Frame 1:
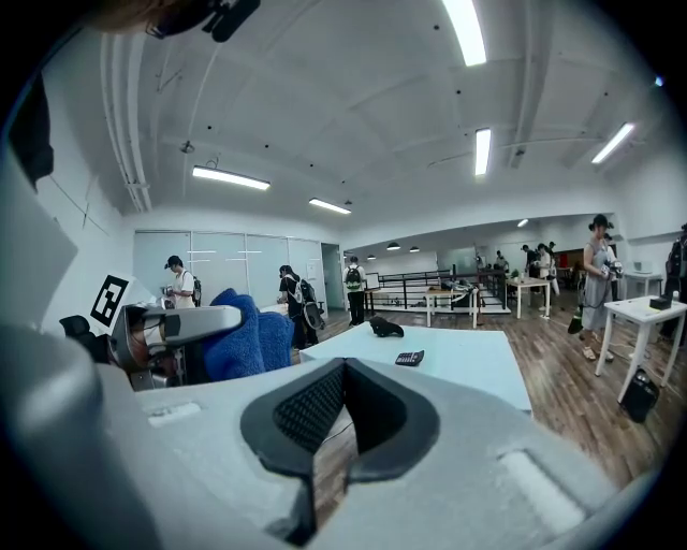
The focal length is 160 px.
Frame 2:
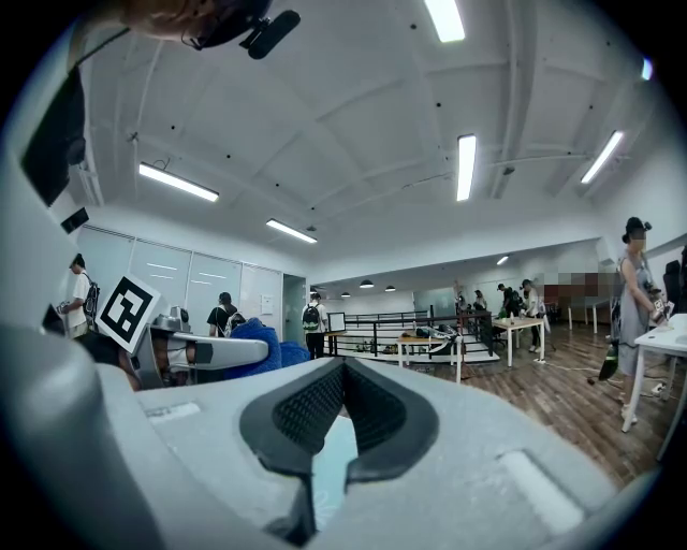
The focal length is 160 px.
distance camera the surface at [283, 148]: The depth of the surface at [283, 148] is 2.09 m.
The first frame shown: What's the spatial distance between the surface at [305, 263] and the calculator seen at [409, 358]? Between the surface at [305, 263] and the calculator seen at [409, 358], the distance is 3.94 m.
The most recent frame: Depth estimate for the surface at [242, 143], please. The surface at [242, 143] lies at roughly 1.82 m from the camera.
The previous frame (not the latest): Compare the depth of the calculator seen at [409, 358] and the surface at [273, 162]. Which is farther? Of the calculator seen at [409, 358] and the surface at [273, 162], the one farther from the camera is the surface at [273, 162].
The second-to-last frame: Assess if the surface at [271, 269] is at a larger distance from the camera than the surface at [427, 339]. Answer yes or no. yes
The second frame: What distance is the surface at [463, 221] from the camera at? The photo places the surface at [463, 221] at a depth of 3.04 m.
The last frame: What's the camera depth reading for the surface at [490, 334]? Looking through the camera, the surface at [490, 334] is about 2.51 m away.
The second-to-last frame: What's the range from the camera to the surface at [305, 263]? The photo places the surface at [305, 263] at a depth of 4.34 m.
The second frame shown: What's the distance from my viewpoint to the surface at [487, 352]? From the lens, the surface at [487, 352] is about 2.59 m away.
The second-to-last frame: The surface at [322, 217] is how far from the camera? The surface at [322, 217] is at a depth of 4.88 m.
